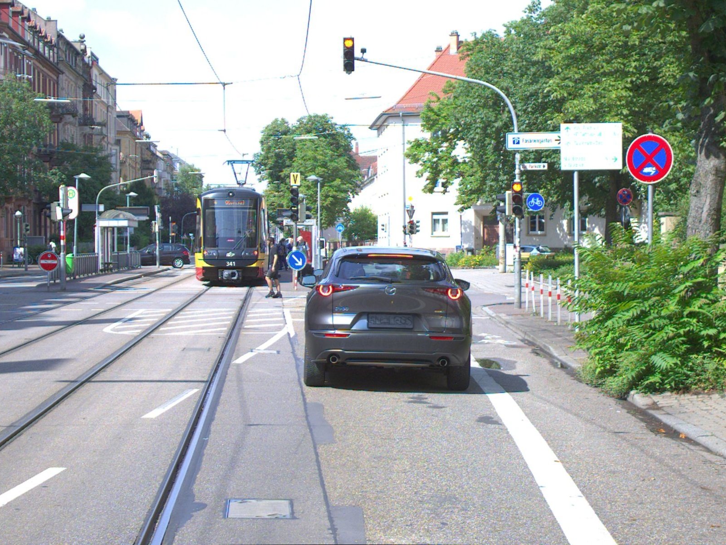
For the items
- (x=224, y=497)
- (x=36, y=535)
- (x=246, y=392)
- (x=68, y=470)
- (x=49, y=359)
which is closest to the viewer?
(x=36, y=535)

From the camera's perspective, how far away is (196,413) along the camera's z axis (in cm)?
1394

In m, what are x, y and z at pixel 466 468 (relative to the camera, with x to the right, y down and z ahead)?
(0.72, 1.36, 10.88)

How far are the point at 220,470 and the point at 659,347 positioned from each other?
23.6ft

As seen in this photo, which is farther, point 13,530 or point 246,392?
point 246,392

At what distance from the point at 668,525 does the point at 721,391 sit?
7454 millimetres

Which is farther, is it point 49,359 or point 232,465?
point 49,359

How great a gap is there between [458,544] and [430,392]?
8443mm

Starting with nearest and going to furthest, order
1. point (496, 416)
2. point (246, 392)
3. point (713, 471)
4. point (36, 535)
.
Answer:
point (36, 535) < point (713, 471) < point (496, 416) < point (246, 392)

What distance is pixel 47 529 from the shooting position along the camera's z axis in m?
8.30

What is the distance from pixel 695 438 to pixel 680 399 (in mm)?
2520

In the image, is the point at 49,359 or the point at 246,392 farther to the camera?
the point at 49,359

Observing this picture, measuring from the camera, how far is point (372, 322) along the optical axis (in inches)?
619

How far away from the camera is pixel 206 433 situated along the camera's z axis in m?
12.9

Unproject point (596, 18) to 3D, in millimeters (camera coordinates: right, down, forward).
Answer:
(6892, -7448, 46106)

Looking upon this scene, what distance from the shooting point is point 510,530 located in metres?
8.58

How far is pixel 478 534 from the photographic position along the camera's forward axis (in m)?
8.43

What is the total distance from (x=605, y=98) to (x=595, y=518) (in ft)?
128

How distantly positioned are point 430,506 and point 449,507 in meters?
0.16

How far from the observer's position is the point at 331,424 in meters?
13.3

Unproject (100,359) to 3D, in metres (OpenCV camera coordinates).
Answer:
(-3.41, 1.12, 20.21)

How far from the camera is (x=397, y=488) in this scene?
32.6 feet

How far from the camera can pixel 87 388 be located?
54.8ft
